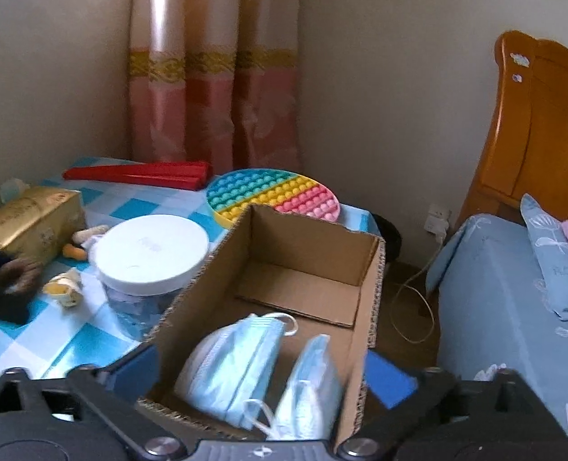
estimated depth of the point at (392, 5): 34.1 in
depth of the point at (202, 405): 7.4 in
Euclidean the point at (251, 271)–the point at (401, 335): 34.1 in
additional distance the point at (322, 134) beyond the point at (35, 212): 33.3 in
